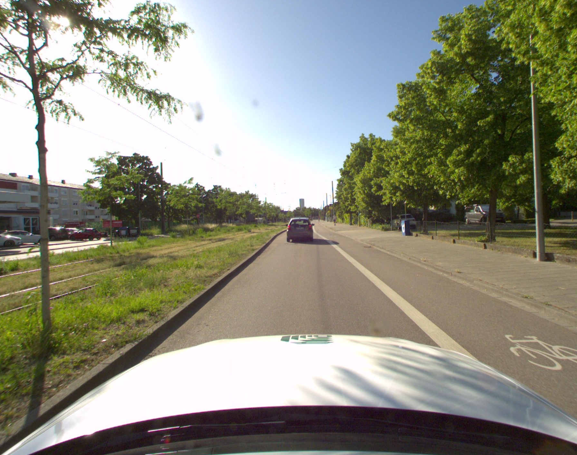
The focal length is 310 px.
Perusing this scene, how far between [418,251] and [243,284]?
7.45 metres

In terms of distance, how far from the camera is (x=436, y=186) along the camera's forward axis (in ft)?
46.0

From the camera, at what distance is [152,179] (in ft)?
156

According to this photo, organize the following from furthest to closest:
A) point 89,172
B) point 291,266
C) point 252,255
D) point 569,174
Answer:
1. point 89,172
2. point 252,255
3. point 291,266
4. point 569,174

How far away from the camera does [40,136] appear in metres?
3.74

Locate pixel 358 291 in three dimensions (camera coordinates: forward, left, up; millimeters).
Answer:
(6225, -1411, -1251)

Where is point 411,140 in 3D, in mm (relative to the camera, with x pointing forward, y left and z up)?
(12807, -5187, 3626)

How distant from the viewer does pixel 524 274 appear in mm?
6710

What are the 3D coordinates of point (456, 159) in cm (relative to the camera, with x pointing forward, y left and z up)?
(1067, -595, 238)

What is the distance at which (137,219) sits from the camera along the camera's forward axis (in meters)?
46.7

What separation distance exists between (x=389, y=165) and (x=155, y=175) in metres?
39.5

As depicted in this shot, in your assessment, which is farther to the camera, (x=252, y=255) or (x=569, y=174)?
(x=252, y=255)

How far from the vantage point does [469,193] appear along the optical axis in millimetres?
13481

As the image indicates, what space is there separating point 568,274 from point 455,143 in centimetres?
639

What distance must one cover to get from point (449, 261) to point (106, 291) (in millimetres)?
8831

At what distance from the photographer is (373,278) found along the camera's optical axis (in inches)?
298

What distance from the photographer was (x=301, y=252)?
13324 mm

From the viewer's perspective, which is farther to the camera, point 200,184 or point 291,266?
point 200,184

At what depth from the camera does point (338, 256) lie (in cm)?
1191

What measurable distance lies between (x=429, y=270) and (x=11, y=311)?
8844 millimetres

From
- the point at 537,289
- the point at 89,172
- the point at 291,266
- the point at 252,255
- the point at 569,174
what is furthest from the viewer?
the point at 89,172

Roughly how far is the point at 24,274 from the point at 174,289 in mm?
7145

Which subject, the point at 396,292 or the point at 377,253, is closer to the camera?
the point at 396,292
